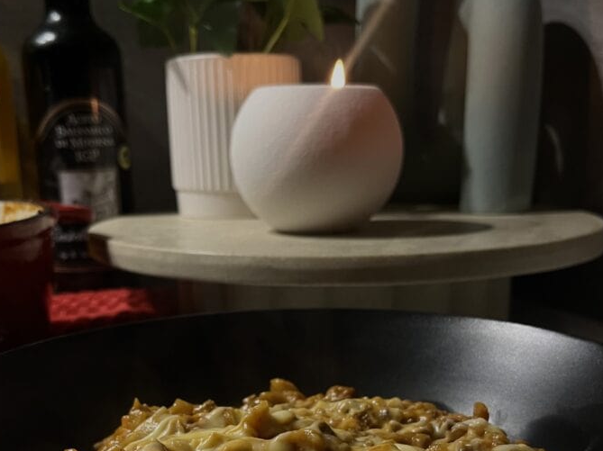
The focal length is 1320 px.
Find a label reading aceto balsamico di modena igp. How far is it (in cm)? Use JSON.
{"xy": [82, 156], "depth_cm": 82.1}
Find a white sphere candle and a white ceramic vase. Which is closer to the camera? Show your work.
White sphere candle: pixel (315, 154), depth ≈ 75.9 cm
White ceramic vase: pixel (213, 123), depth ≈ 85.2 cm
Comparison: 75.9 < 85.2
Answer: white sphere candle
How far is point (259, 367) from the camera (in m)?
0.64
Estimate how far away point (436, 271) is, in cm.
71.3
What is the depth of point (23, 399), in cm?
58.7
